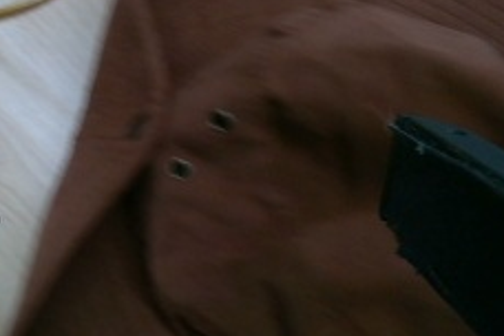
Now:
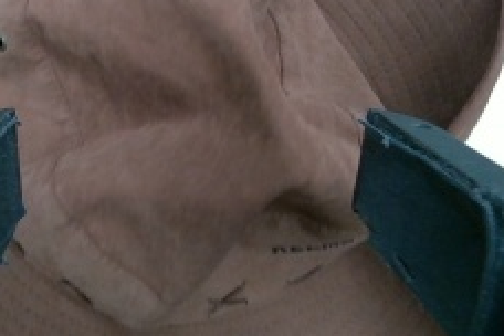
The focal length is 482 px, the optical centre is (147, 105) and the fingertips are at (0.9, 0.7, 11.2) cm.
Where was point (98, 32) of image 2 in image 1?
[351, 109]
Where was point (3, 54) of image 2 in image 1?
[223, 135]
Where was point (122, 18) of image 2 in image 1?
[381, 95]
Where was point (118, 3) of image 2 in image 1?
[373, 79]
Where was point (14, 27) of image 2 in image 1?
[242, 106]
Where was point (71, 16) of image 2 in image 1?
[316, 93]
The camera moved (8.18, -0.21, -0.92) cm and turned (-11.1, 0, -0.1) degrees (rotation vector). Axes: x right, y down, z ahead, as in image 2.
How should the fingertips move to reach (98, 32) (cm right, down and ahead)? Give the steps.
In image 1: (351, 109)
Lens distortion: small
Without the rotation = (351, 109) rotated by (11.1, 0, 0.1) degrees = (355, 15)
Shift in x = 355 − 98 = 257 px
Pixels from centre = 355 − 147 = 208 px
Depth = (focal length × move right − pixels from centre × move ahead) ÷ shift = (482 × 8.18 − 208 × (-0.92)) ÷ 257 = (3942.76 − (-191.36)) ÷ 257 = 4134.12 ÷ 257 = 16.1 cm
Right of the camera = (x − centre x) × depth ÷ focal length = (98 − 147) × 16.1 ÷ 482 = -1.6 cm
Down from the camera = (y − centre y) × depth ÷ focal length = (32 − 105) × 16.1 ÷ 482 = -2.4 cm
From the fingertips = (right, down, depth) − fingertips = (-1.6, -2.4, 16.1) − (0.9, 0.7, 11.2) = (-2.5, -3.1, 4.9) cm
Between the fingers? no
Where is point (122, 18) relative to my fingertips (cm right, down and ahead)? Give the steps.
In image 1: (381, 95)
Lens distortion: small
Without the rotation = (381, 95) rotated by (11.1, 0, 0.1) degrees = (387, 0)
Shift in x = 387 − 122 = 265 px
Pixels from centre = 387 − 147 = 240 px
Depth = (focal length × move right − pixels from centre × move ahead) ÷ shift = (482 × 8.18 − 240 × (-0.92)) ÷ 265 = (3942.76 − (-220.8)) ÷ 265 = 4163.56 ÷ 265 = 15.7 cm
Right of the camera = (x − centre x) × depth ÷ focal length = (122 − 147) × 15.7 ÷ 482 = -0.8 cm
Down from the camera = (y − centre y) × depth ÷ focal length = (18 − 105) × 15.7 ÷ 482 = -2.8 cm
From the fingertips = (right, down, depth) − fingertips = (-0.8, -2.8, 15.7) − (0.9, 0.7, 11.2) = (-1.7, -3.5, 4.5) cm
Between the fingers? no
